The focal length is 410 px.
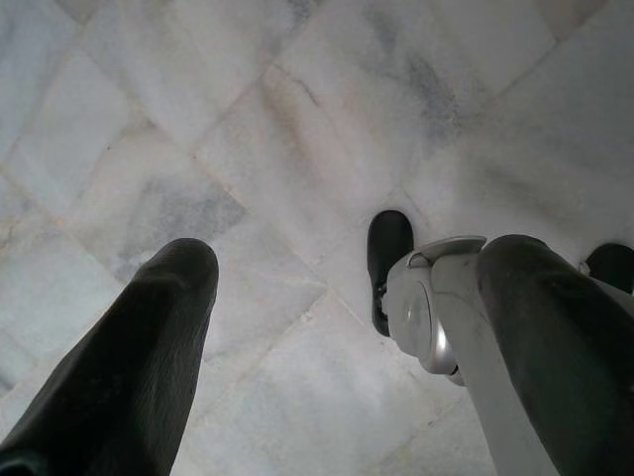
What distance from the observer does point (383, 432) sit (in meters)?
0.617

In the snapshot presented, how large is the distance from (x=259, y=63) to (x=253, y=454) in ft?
1.972

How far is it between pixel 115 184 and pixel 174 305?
625 mm

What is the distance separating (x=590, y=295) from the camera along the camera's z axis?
0.232 ft

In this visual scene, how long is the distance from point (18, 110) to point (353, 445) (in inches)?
28.83

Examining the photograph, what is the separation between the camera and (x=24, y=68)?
0.609 m

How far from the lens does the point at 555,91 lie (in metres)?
0.540

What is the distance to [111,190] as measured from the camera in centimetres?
61.9

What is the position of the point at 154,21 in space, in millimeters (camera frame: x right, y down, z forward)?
(-241, -313, 582)

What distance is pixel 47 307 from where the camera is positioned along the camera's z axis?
65.4cm

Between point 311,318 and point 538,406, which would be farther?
point 311,318

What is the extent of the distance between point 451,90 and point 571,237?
0.859 feet

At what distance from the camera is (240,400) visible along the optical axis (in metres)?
0.639

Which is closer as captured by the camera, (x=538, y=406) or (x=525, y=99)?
(x=538, y=406)

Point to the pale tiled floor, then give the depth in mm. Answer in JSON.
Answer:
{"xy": [298, 130], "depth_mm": 582}

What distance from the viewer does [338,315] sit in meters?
0.607

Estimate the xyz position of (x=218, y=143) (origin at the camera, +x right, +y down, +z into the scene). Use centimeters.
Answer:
(-15.0, -13.8, 59.5)

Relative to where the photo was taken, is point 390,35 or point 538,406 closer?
point 538,406
